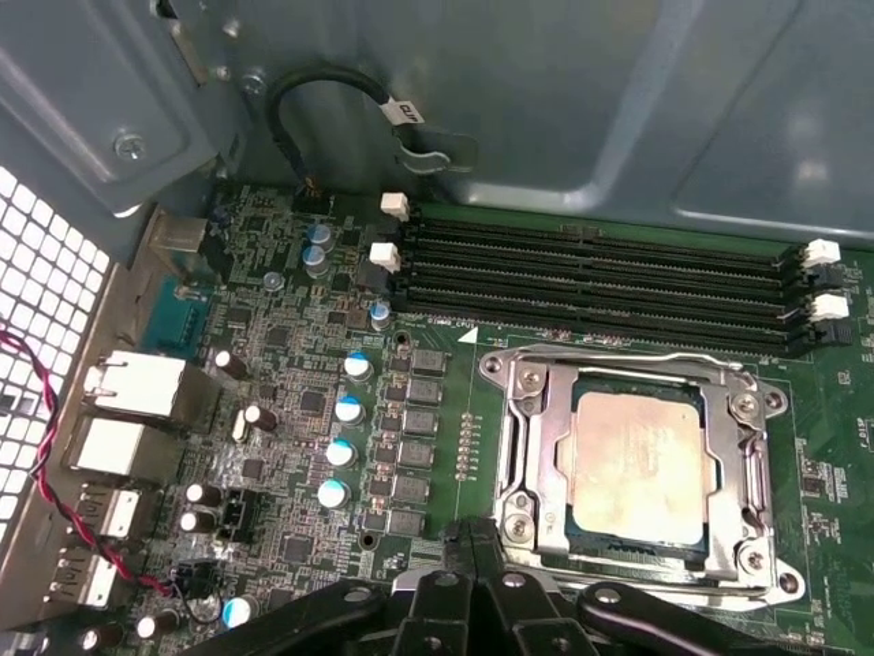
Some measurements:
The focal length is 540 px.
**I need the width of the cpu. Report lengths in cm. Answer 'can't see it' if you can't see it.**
about 4.5 centimetres

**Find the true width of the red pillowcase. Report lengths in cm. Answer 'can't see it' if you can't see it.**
can't see it

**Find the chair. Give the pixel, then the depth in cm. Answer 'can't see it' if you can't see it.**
can't see it

